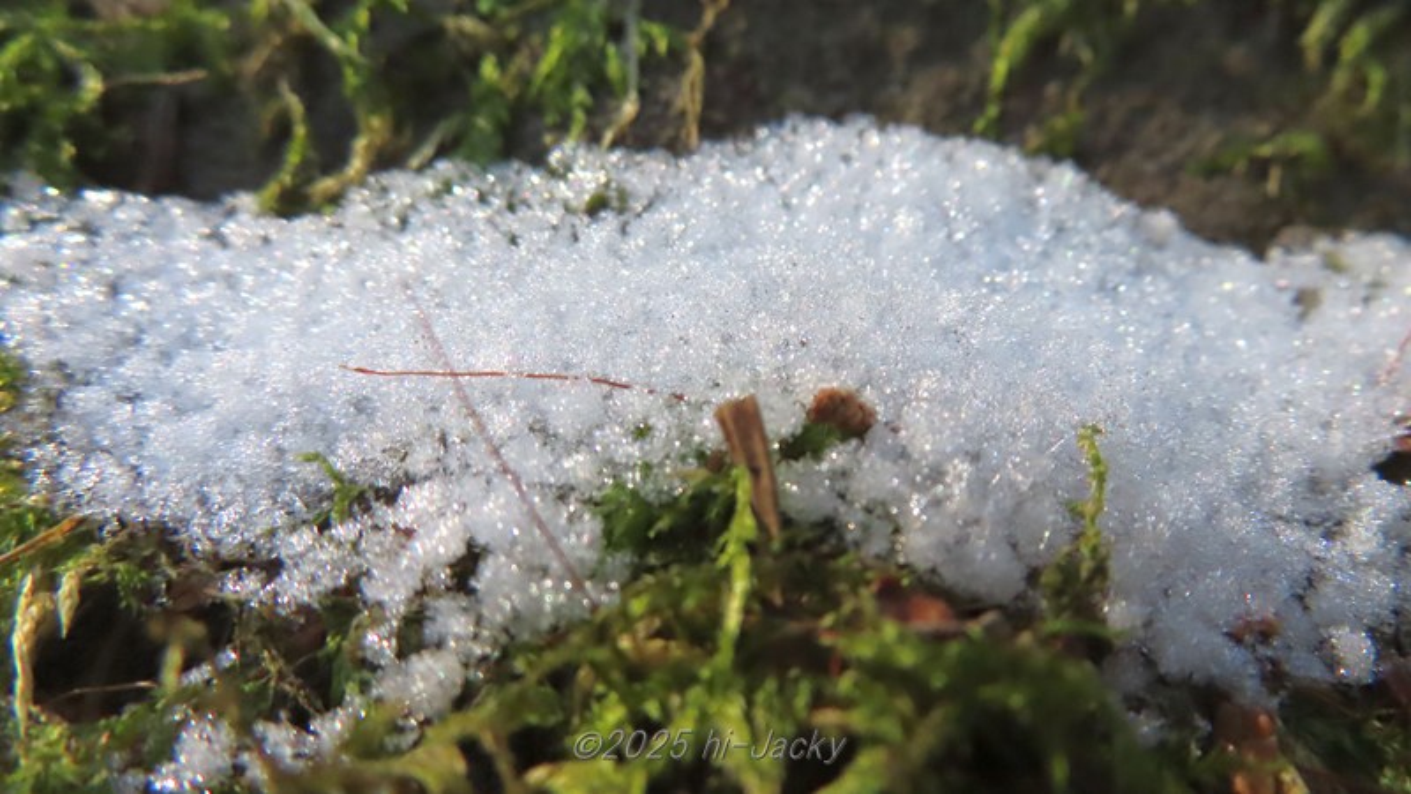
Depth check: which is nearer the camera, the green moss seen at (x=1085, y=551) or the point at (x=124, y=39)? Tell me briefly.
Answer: Closer: the green moss seen at (x=1085, y=551)
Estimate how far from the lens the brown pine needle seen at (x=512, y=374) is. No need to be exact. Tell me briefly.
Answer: Estimated at 14 cm.
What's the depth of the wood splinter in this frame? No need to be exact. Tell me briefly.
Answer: Around 12 cm.
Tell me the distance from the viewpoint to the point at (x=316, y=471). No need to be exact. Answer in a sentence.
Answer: Its depth is about 13 cm.
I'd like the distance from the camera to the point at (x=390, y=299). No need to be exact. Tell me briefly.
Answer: 15 cm, roughly.
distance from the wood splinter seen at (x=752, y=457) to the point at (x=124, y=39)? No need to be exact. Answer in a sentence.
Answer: The distance is about 12 cm.
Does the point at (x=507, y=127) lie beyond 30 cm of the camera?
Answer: no
